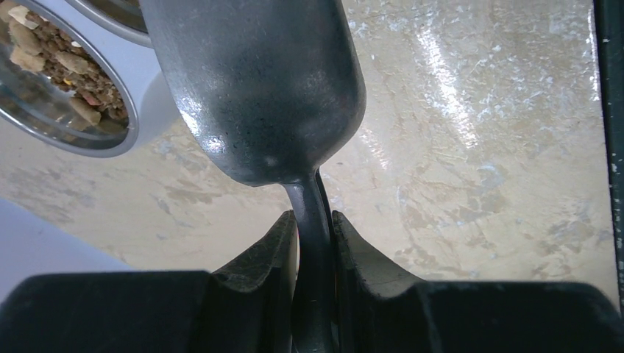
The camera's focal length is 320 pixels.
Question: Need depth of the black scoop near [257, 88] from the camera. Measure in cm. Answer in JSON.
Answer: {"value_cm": 8.9}

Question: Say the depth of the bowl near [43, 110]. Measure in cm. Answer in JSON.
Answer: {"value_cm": 26.1}

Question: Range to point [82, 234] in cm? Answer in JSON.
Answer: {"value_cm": 52.4}

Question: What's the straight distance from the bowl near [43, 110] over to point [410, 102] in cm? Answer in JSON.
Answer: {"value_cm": 29.7}

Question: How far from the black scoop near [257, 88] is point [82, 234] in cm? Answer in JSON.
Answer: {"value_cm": 58.5}

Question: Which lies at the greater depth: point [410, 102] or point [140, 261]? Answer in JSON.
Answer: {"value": "point [140, 261]"}

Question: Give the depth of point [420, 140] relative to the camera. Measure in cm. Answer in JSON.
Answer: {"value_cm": 26.2}

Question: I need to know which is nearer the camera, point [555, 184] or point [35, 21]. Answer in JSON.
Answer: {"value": "point [35, 21]"}

